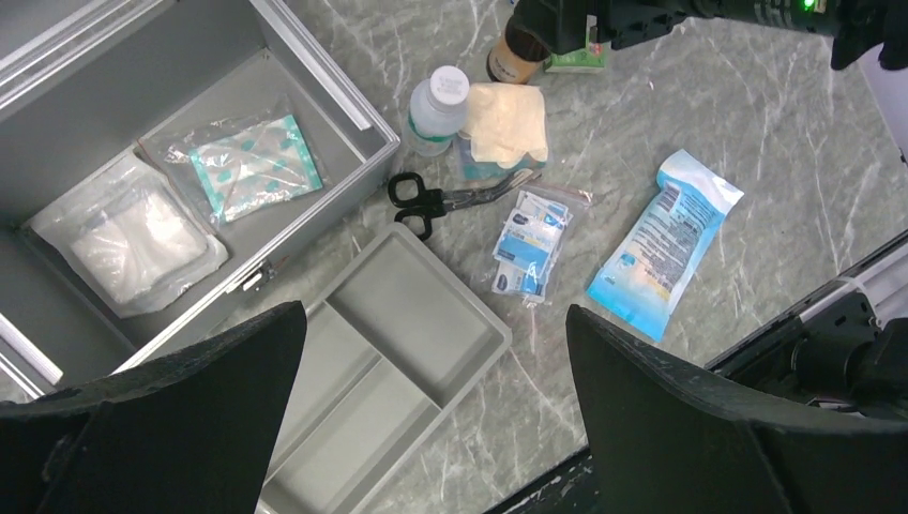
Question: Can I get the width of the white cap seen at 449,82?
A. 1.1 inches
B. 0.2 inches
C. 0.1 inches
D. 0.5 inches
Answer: A

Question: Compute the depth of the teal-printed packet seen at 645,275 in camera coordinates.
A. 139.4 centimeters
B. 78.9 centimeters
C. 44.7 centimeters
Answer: C

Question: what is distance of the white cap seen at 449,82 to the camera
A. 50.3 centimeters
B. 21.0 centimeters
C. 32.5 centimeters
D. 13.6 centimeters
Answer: C

